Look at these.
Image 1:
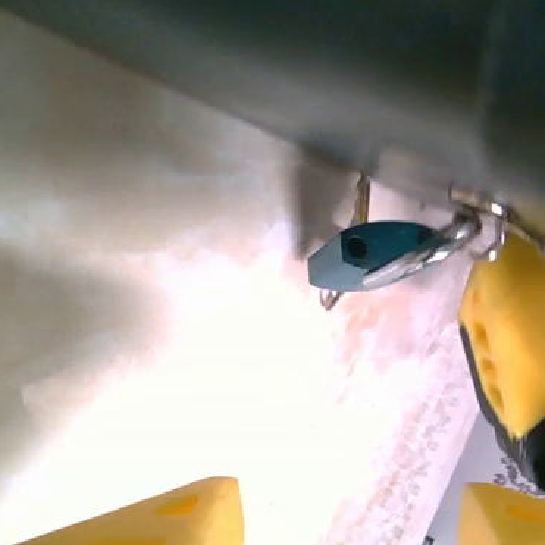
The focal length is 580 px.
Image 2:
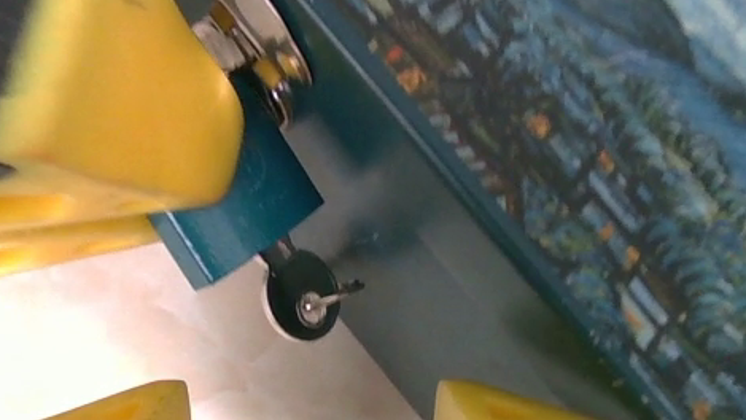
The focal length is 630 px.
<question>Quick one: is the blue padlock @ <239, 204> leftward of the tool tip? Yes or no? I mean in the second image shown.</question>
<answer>yes</answer>
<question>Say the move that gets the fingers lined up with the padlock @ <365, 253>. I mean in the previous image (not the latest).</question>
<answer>Correction is 2 millimetres right and 30 millimetres up.</answer>
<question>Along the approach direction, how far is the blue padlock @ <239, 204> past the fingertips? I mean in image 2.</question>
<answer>11 millimetres ahead.</answer>
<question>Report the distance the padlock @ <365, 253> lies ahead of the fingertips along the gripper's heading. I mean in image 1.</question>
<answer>Roughly 37 millimetres ahead of the tips.</answer>
